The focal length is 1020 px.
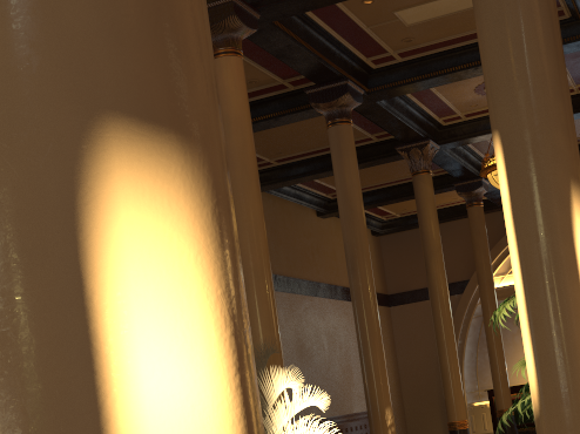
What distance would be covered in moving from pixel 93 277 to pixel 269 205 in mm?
20289

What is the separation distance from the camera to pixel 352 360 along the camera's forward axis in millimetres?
23855

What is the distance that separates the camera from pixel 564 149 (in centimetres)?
417

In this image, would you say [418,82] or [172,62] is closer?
[172,62]

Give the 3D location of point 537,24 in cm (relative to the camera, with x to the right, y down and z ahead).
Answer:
(101, -79, 427)

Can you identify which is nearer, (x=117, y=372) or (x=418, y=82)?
(x=117, y=372)

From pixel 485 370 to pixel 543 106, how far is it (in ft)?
73.8

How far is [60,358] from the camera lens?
2.93 ft

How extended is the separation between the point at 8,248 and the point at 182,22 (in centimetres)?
29

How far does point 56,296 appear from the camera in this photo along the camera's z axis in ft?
2.96

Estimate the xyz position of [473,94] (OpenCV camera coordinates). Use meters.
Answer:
(2.99, -2.00, 16.89)

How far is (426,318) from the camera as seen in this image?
26.8 metres

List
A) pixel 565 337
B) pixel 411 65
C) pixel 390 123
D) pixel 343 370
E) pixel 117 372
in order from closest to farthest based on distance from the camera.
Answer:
pixel 117 372 → pixel 565 337 → pixel 411 65 → pixel 390 123 → pixel 343 370

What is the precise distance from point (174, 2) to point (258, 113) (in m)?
14.8

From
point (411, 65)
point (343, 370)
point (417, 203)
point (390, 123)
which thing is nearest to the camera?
point (411, 65)

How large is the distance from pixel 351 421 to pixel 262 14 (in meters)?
13.2

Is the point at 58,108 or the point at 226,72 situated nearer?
the point at 58,108

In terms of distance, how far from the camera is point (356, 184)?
1429 centimetres

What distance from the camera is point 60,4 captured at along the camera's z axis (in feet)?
3.16

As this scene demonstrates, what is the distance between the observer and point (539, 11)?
429 cm

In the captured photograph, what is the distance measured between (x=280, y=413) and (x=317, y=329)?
1212 cm

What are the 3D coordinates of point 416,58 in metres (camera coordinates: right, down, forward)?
(1.77, -2.23, 14.75)

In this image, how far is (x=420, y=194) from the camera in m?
18.1
